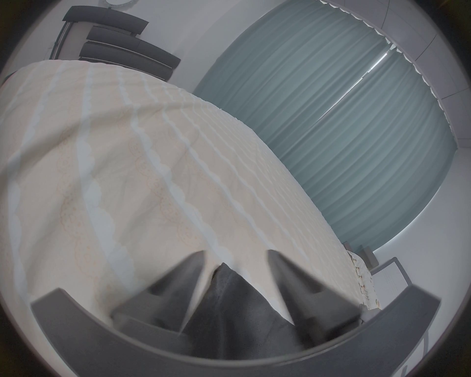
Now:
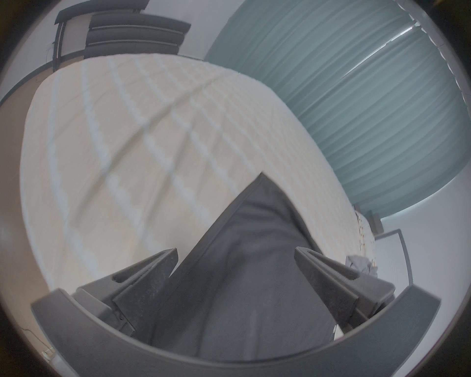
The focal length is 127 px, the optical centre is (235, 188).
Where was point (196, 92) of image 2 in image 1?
[148, 113]
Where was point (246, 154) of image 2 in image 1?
[220, 228]
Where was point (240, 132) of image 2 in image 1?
[210, 181]
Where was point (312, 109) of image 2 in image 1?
[294, 150]
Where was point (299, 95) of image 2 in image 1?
[280, 136]
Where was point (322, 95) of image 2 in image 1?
[303, 135]
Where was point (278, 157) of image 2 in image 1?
[273, 218]
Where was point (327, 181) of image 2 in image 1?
[322, 229]
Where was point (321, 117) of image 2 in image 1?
[304, 157]
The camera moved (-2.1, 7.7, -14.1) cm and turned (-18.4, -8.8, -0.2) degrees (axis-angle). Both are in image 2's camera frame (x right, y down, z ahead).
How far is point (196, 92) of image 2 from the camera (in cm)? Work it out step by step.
In image 1: (148, 113)
Lens distortion: too large to triangulate
Estimated depth ~ 28.8 cm
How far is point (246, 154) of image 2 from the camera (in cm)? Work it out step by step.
In image 1: (220, 228)
Lens distortion: small
With the camera's turn undone = (220, 228) rotated by (18.4, 8.8, 0.2) degrees = (240, 186)
Shift in y = 186 - 154 = 32 px
Pixels from centre = 186 - 188 = -2 px
Depth = (focal length * move down - pixels from centre * move ahead) / shift = (127 * 7.7 - (-2) * (-14.1)) / 32 = (977.9 - 28.2) / 32 = 949.7 / 32 = 29.7 cm
